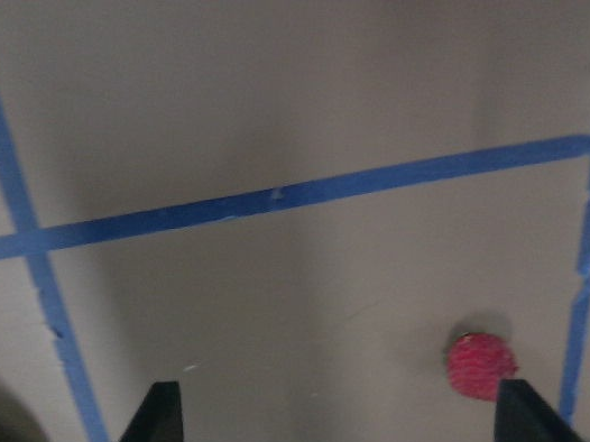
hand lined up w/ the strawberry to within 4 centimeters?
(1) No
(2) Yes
(1)

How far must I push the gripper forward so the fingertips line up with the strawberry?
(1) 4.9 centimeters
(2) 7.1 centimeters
(2)

